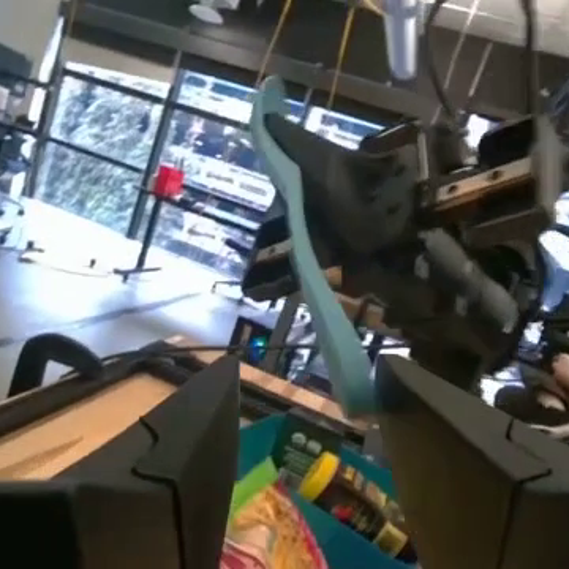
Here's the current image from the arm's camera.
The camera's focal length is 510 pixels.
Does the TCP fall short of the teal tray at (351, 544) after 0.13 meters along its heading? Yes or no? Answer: yes
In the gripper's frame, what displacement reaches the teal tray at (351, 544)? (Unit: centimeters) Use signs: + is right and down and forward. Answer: (4.8, 23.9, 18.3)
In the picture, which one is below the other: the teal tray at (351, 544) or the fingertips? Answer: the teal tray at (351, 544)
